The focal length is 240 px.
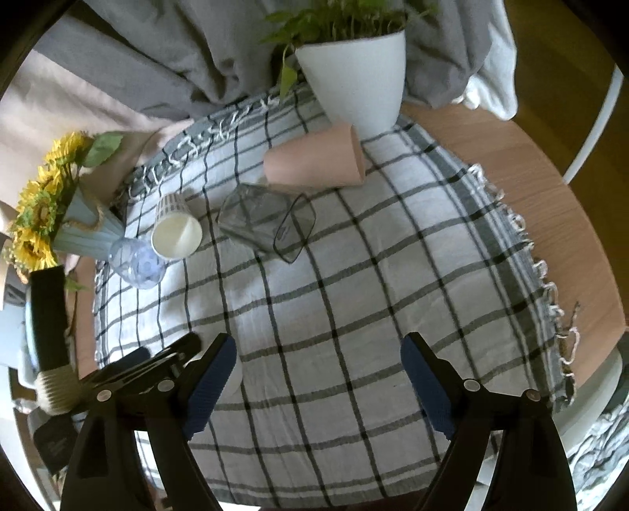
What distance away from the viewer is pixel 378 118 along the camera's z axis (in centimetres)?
27.3

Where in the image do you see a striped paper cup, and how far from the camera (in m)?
[175,228], 0.274 m

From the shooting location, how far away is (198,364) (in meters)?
0.083

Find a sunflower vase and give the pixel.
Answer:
(79, 232)

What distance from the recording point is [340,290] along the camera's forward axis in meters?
0.241

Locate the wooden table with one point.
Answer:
(543,204)

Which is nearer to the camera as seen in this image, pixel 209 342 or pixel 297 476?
pixel 297 476

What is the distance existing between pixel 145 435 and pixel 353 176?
18.34 inches

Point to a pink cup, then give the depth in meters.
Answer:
[315,161], 0.235 meters

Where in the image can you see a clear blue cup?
[138, 265]

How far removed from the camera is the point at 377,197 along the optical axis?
0.265 m

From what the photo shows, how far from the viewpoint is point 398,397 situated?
19.1 cm

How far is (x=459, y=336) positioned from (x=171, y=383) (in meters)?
0.226

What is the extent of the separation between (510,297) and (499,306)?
0.018m

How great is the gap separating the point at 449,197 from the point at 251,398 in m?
0.313

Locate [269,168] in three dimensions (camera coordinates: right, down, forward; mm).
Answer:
(-56, -115, 256)

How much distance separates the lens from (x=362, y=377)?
0.207m

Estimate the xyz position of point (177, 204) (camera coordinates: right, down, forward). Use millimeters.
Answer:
(-196, -91, 290)

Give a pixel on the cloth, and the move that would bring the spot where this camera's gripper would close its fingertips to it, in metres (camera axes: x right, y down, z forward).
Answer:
(334, 315), offset (0.015, 0.008, 0.105)

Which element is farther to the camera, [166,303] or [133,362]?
[166,303]

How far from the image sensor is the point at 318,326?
0.769 feet

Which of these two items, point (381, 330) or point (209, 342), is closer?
point (381, 330)

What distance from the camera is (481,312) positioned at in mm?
195
